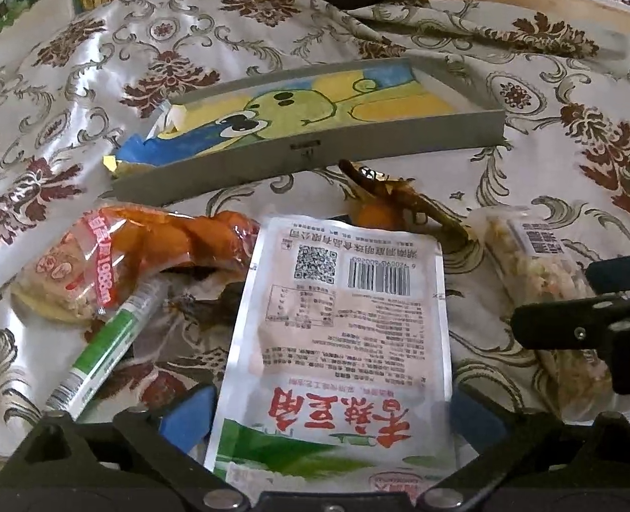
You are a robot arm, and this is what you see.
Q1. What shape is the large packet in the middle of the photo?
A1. It is a flat rectangle.

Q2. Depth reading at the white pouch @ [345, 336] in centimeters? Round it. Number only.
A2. 16

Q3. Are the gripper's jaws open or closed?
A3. They are open.

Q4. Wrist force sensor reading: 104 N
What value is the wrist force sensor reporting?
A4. The wrist force sensor is reporting 104 N.

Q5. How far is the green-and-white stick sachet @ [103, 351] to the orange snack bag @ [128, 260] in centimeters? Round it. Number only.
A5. 6

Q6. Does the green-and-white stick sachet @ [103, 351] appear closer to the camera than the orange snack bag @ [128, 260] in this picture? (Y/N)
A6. Y

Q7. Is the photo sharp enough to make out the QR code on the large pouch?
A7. Yes, the QR code can be made out, though the image is a little soft and grainy.

